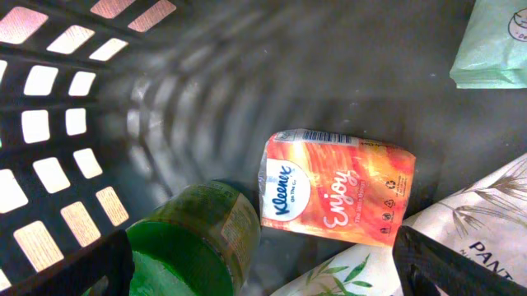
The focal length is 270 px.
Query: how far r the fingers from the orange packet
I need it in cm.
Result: The fingertips are 6.1 cm from the orange packet.
